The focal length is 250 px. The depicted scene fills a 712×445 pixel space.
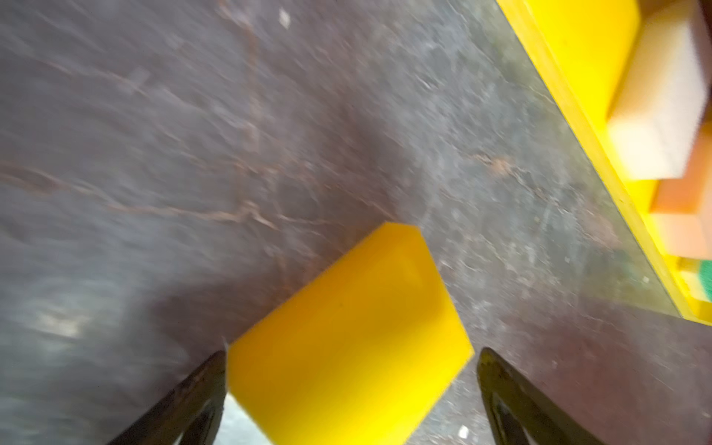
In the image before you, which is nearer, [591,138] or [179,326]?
[179,326]

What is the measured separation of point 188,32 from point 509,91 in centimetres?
17.5

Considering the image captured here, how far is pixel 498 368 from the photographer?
0.082 m

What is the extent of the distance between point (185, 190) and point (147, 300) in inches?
1.47

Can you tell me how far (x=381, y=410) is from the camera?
9.7cm

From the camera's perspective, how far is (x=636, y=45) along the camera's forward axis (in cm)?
20.0

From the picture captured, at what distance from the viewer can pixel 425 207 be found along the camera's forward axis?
0.137 meters

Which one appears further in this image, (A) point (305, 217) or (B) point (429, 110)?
(B) point (429, 110)

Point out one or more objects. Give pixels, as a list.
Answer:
- yellow sponge [347, 335]

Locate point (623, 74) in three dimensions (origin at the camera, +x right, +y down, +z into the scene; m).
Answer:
(0.211, -0.107, 0.195)

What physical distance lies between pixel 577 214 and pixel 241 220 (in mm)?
252

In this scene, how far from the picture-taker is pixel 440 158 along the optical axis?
0.140 metres

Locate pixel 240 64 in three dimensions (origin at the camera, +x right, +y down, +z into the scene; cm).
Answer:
(-4.3, -5.5, 9.5)

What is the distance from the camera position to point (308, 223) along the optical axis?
110mm

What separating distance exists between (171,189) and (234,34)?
0.192 ft

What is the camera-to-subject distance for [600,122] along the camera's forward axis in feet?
0.617

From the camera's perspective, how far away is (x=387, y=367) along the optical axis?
3.90 inches
